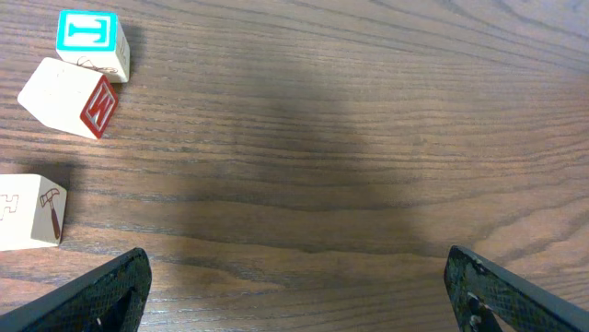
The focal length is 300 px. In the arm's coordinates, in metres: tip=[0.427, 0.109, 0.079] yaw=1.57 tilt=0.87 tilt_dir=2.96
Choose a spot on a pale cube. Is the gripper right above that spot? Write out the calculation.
Pale cube: pixel (33, 197)
Spot straight below the gripper: (259, 284)
Gap right in the picture ≈ -0.111 m
Gap up in the picture ≈ 0.034 m
Picture right, in the arm's axes = (cos(yaw), sin(yaw)) = (cos(1.57), sin(1.57)) = (0.001, 1.000)
Picture up, in the arm's axes = (-sin(yaw), cos(yaw)) = (-1.000, 0.001)
Move = gap right × picture right + gap up × picture up = -0.111 × (0.001, 1.000) + 0.034 × (-1.000, 0.001) = (-0.034, -0.111) m
Goal = tip + move = (0.427, 0.109) + (-0.034, -0.111) = (0.393, -0.002) m
Distance to move = √((-0.034)² + (-0.111)²) = 0.116 m
Lined up (within 0.02 m)? 0.116 ≥ 0.02, so no
